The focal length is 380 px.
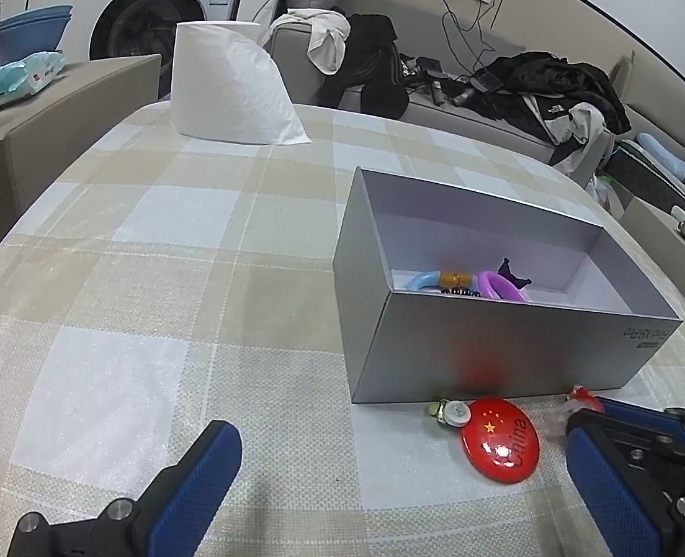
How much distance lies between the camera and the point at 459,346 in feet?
0.455

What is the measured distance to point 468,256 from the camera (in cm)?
23.1

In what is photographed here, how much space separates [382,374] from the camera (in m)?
0.145

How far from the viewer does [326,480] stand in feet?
0.419

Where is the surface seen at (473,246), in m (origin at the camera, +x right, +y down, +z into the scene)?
(0.080, -0.021, 0.227)

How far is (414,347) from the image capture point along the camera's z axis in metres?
0.136

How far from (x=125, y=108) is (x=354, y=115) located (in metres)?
0.339

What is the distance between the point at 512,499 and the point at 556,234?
6.84 inches

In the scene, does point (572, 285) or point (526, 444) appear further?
point (572, 285)

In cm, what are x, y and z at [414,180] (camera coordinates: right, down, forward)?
(3.7, -5.3, 19.6)

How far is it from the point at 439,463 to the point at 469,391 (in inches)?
1.50

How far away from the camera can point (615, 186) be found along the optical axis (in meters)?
1.724

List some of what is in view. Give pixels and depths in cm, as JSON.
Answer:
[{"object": "red badge", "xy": [501, 439], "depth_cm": 14.5}]

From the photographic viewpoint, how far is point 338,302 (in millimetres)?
203

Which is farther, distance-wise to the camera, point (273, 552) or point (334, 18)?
point (334, 18)

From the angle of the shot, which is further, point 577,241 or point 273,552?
point 577,241

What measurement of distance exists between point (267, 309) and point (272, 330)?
1.4cm

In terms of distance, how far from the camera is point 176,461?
0.121 meters
